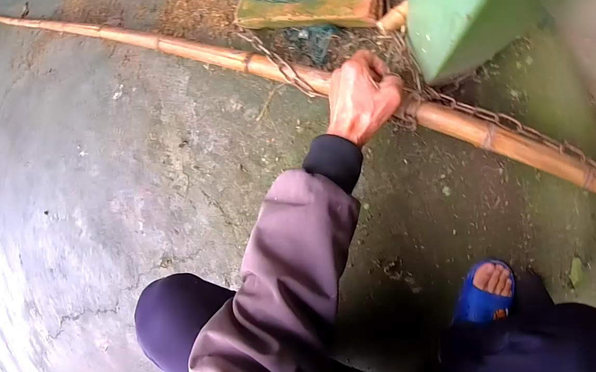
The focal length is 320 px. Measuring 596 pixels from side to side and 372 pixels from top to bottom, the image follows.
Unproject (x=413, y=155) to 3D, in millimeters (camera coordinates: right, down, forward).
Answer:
(180, -50, 481)

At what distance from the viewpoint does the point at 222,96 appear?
1.857 ft

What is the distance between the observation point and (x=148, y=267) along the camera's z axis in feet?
2.341

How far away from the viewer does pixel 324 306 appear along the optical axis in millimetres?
279

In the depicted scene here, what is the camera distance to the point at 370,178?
1.669ft

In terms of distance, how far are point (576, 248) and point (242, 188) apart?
0.619m

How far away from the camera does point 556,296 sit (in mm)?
418

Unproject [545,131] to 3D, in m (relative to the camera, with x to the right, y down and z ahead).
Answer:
(0.375, -0.093, 0.380)

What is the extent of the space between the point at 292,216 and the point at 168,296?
0.487ft

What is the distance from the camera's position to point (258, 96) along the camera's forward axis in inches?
21.45

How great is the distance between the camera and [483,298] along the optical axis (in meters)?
0.436

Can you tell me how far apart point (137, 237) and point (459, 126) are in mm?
712

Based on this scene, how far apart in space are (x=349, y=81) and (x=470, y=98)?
0.776 feet

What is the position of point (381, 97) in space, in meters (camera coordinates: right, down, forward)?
(0.086, -0.096, 0.324)

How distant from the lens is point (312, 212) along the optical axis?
0.288m

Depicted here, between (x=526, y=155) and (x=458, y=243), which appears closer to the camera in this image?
(x=526, y=155)

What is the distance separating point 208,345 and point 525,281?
0.505 meters

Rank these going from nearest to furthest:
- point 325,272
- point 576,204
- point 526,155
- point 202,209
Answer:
point 325,272 → point 526,155 → point 576,204 → point 202,209

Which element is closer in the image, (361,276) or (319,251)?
(319,251)

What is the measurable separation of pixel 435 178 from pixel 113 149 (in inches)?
27.77

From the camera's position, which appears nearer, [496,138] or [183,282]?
[183,282]

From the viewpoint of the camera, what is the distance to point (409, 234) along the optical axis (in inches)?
19.83

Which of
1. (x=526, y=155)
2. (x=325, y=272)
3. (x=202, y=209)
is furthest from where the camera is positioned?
(x=202, y=209)
